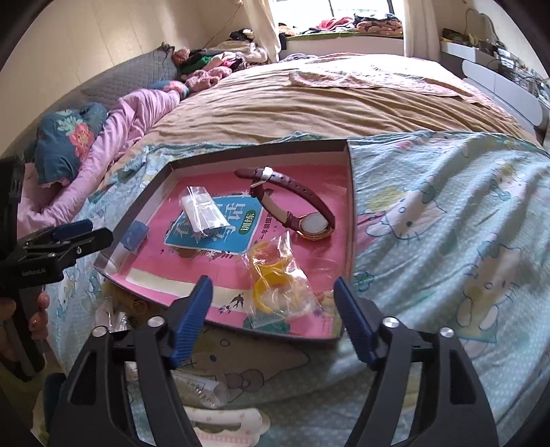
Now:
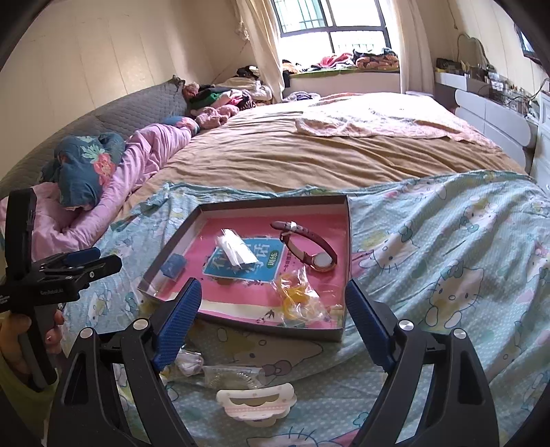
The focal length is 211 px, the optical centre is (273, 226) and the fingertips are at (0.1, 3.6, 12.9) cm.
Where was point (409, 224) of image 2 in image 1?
[431, 180]
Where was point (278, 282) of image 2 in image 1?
[250, 255]
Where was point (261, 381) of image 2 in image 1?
[221, 398]
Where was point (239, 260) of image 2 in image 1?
[203, 225]
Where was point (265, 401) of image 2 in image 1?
[224, 429]
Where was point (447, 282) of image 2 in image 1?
[484, 263]
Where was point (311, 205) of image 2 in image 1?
[300, 153]
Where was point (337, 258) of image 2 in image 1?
[334, 221]
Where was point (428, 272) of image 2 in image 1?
[460, 248]
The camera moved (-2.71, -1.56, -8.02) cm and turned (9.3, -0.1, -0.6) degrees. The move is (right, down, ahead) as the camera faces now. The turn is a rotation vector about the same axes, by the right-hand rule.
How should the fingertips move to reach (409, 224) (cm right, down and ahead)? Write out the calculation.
Same point in image 1: (431, 180)
Lens distortion: too large to triangulate
Depth ≈ 26.5 cm
Right of the camera ≈ 20.1 cm
Down from the camera ≈ -0.3 cm
From the fingertips = (right, down, depth) - fingertips = (20.1, -0.3, 26.5) - (0.1, 3.6, 12.9) = (20.0, -3.9, 13.6) cm
Is that point where the fingertips would close? no
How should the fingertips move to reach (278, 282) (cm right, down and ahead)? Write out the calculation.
Same point in image 1: (250, 255)
Lens distortion: small
Without the rotation = (250, 255) rotated by (-9.3, 0.1, 0.6) degrees = (249, 291)
Shift in x = 249 - 278 = -29 px
Pixels from centre = 249 - 273 = -24 px
Depth = (focal length * move right - pixels from centre * move ahead) / shift = (211 * (-2.71) - (-24) * (-8.02)) / (-29) = (-571.81 - 192.48) / (-29) = -764.29 / (-29) = 26.4 cm
Right of the camera ≈ 0.6 cm
Down from the camera ≈ 7.2 cm
From the fingertips = (right, down, depth) - fingertips = (0.6, 7.2, 26.4) - (0.1, 3.6, 12.9) = (0.5, 3.6, 13.5) cm
Is that point where the fingertips would close? no
